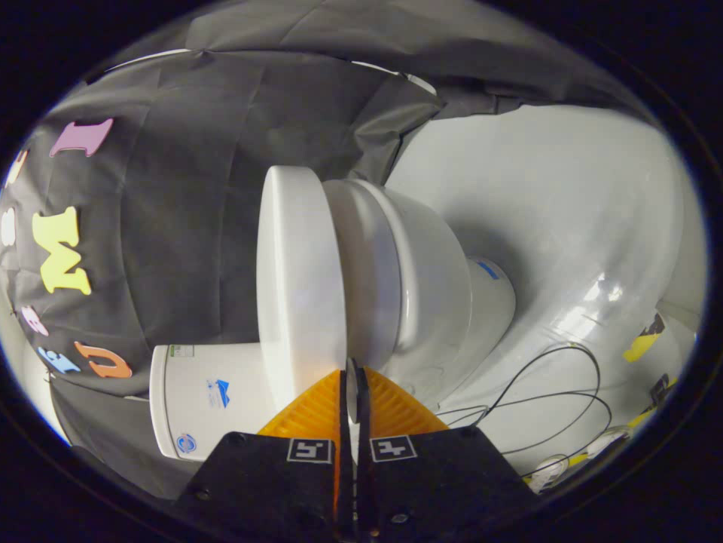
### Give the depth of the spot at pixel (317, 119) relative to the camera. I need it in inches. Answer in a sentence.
Measured from the camera, the spot at pixel (317, 119) is 28.8 inches away.

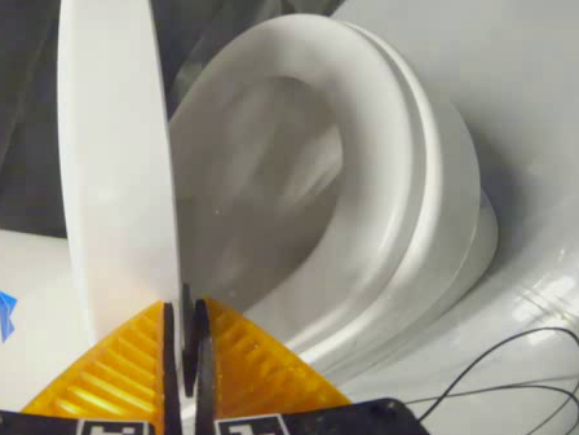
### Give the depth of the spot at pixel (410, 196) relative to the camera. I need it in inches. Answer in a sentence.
Measured from the camera, the spot at pixel (410, 196) is 9.1 inches away.

